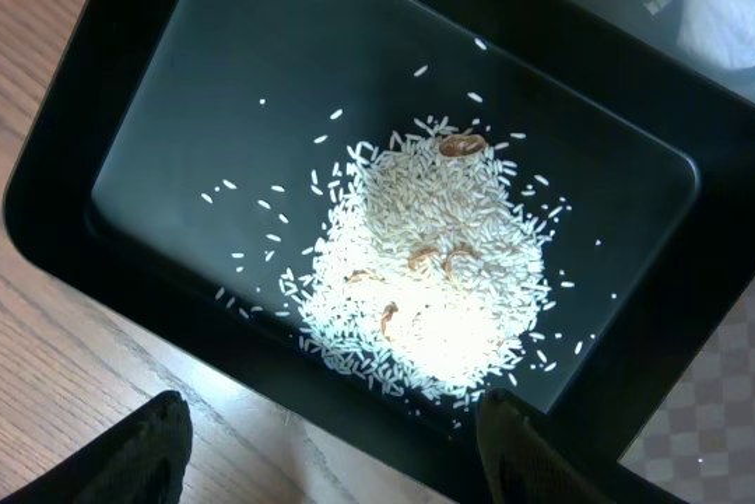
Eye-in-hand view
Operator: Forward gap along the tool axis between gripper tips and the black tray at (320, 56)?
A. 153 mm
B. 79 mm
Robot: A
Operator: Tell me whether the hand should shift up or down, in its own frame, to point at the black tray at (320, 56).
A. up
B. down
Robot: A
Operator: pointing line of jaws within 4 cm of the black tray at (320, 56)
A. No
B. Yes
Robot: A
